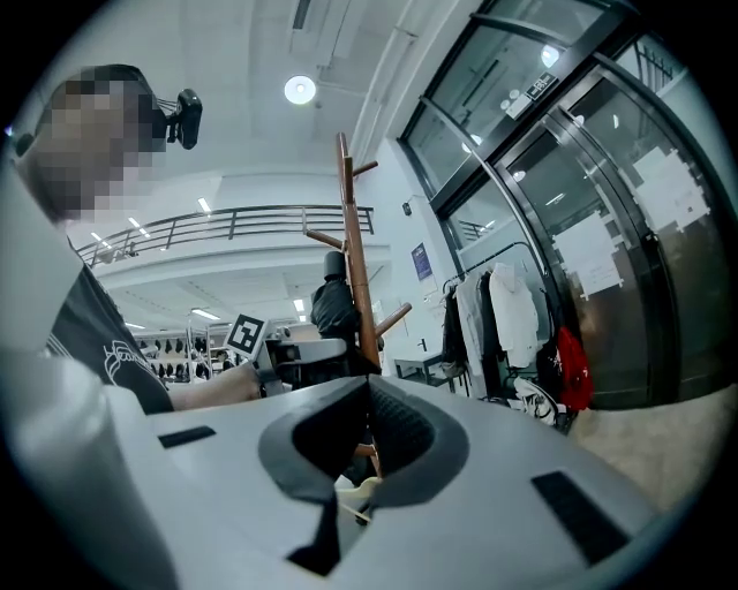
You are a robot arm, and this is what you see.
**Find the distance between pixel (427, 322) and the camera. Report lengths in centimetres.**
218.7 cm

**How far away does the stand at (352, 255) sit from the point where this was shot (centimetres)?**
31.6 cm

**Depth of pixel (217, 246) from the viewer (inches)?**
79.1 in

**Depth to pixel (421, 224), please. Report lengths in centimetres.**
210.0 cm

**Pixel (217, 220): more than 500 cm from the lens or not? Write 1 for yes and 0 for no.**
0

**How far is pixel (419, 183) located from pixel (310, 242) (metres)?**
1.860 m

